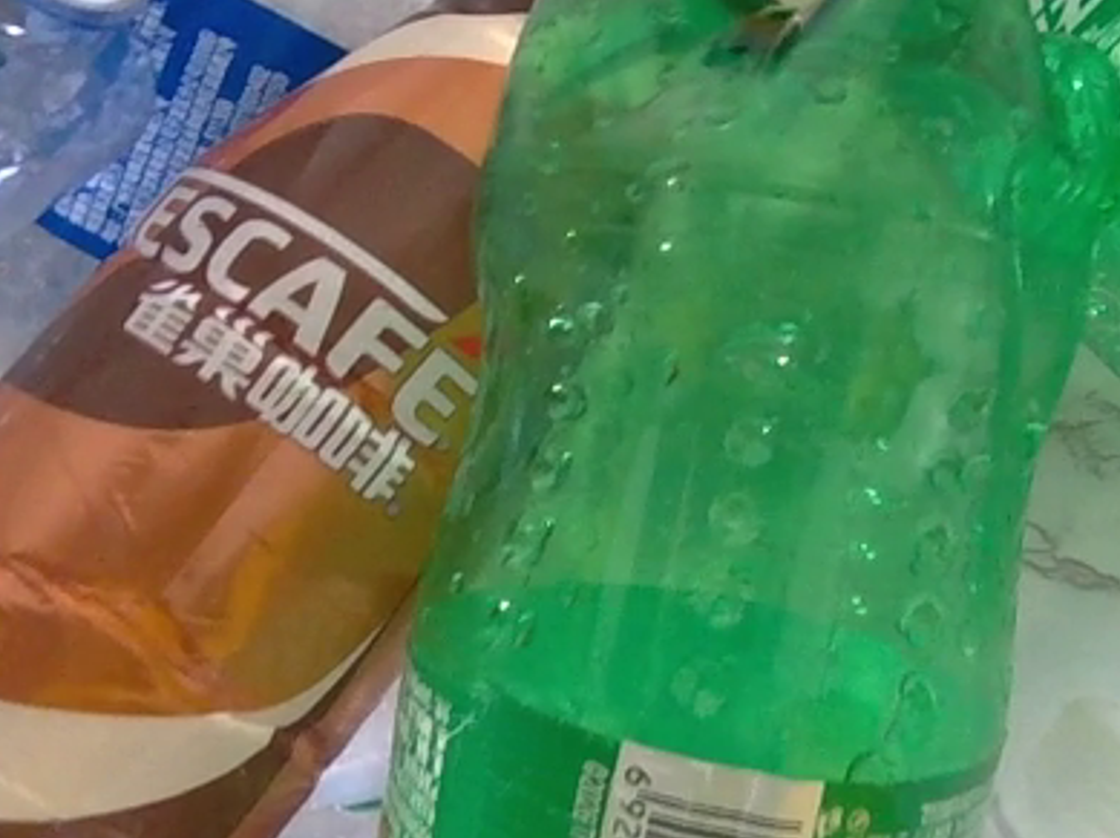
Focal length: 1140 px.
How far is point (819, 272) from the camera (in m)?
0.090
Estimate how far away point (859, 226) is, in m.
0.089
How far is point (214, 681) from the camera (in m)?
0.116
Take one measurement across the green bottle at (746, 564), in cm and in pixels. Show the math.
Physical span ≈ 5.2 cm
Edges: (450, 512), (1011, 612)
Span in the image = √((1011 - 450)² + (612 - 512)²) = 570 px
